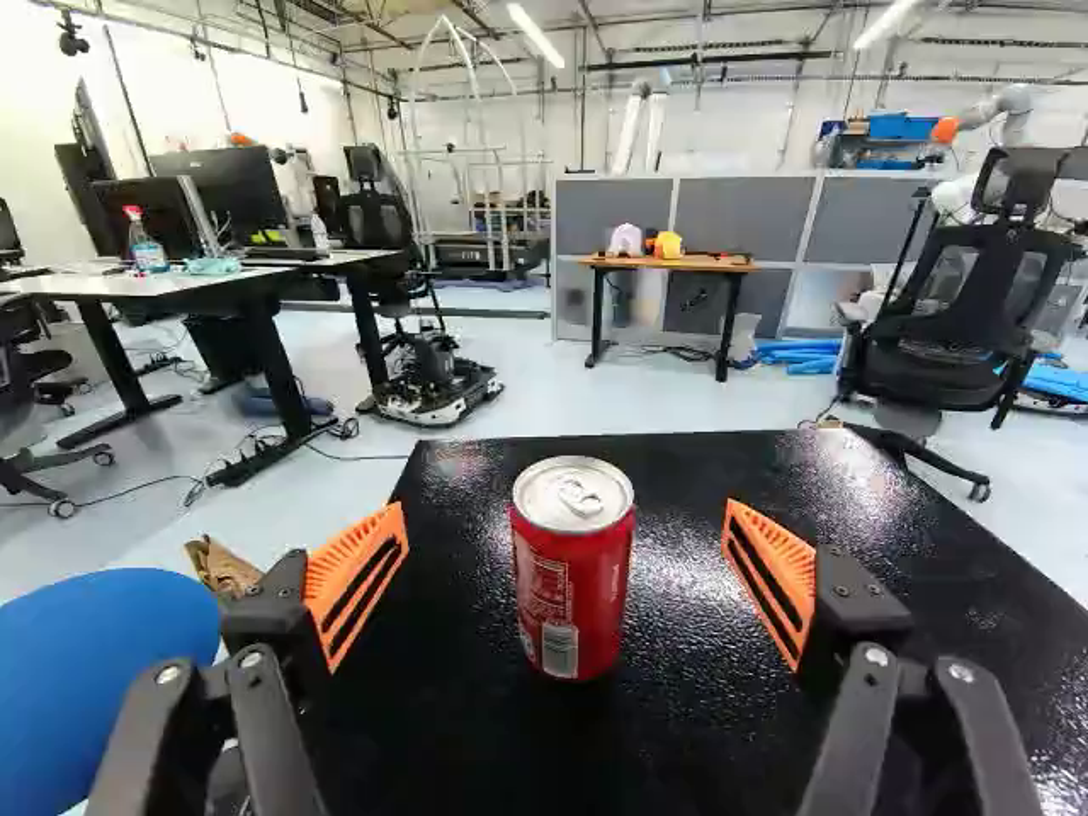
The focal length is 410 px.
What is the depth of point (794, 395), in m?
2.464
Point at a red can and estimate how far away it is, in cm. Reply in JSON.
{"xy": [561, 597], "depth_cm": 18.1}
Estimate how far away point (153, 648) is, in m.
0.430
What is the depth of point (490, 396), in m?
2.405
